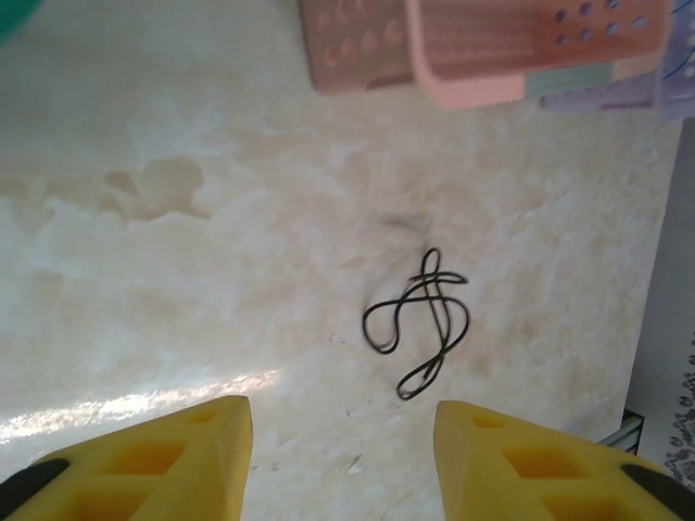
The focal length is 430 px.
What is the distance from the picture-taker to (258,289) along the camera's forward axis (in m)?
0.22

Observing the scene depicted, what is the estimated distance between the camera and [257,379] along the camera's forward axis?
0.753ft

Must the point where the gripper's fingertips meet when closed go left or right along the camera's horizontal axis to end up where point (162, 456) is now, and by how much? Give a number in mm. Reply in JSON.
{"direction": "left", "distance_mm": 31}

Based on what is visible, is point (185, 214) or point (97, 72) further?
point (185, 214)

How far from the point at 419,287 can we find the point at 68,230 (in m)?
0.20

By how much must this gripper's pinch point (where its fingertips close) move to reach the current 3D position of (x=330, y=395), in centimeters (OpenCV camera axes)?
(-0.7, 4.6, 16.7)

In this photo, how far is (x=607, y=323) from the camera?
48.2 cm

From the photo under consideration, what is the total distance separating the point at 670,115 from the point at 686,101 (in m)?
0.03

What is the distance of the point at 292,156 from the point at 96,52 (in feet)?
0.30

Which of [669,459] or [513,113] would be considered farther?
[669,459]

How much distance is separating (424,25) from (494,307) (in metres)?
0.21

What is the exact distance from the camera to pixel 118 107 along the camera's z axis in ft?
0.56

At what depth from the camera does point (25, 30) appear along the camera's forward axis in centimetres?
14.9

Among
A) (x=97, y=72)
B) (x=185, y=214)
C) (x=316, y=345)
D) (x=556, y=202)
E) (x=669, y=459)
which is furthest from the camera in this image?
(x=669, y=459)

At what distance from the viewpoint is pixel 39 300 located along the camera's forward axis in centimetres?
16.6

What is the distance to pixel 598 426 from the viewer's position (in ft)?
1.72

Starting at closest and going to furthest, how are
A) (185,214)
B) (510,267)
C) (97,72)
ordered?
(97,72) → (185,214) → (510,267)

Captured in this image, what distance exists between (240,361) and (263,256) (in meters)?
0.06

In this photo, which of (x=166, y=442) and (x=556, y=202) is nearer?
(x=166, y=442)

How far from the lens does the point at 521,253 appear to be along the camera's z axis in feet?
1.16

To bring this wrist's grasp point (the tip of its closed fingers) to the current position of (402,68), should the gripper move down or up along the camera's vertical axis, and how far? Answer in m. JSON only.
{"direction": "up", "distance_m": 0.105}

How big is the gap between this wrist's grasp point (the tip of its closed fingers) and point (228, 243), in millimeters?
133

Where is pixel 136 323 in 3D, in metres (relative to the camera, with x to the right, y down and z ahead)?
(-0.090, 0.027, 0.188)

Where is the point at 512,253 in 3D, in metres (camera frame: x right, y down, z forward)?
(0.139, -0.009, 0.346)

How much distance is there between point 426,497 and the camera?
33.9 cm

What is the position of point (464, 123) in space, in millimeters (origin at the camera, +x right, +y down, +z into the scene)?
(83, -95, 286)

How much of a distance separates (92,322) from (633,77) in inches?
13.21
